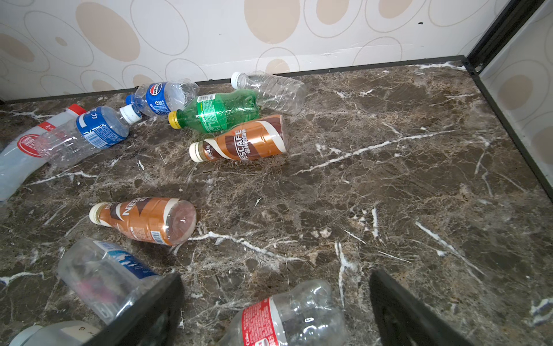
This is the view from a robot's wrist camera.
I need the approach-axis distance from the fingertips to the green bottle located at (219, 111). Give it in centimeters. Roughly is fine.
Close to 27 cm.

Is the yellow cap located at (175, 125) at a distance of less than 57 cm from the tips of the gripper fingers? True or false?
True.

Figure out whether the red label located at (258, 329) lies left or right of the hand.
It's left for the red label located at (258, 329).

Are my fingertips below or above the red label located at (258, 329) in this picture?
In the picture, the fingertips are above the red label located at (258, 329).

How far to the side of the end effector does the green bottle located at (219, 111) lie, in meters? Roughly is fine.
Roughly 0.09 m left for the green bottle located at (219, 111).

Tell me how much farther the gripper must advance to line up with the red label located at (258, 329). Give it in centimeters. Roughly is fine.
4 cm.

